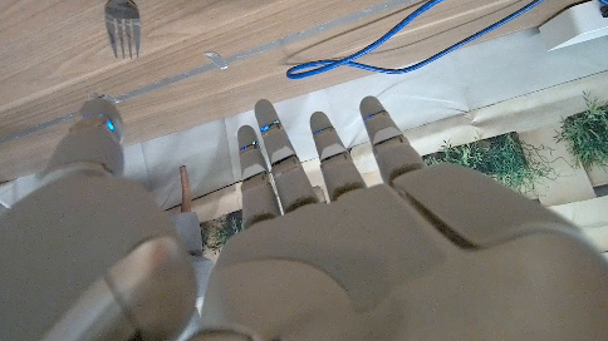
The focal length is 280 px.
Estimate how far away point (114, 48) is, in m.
0.25
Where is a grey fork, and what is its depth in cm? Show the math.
Pixel: (123, 25)
Edge pixels: (106, 15), (137, 11)
Apparent size = sqrt((137 - 106)^2 + (15 - 11)^2) = 31 px
Physical size: about 2.4 cm
Depth = focal length * physical size / apparent size = 280 * 2.4 / 31 = 21.7 cm
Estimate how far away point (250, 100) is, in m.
0.56
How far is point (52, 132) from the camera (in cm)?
46.4
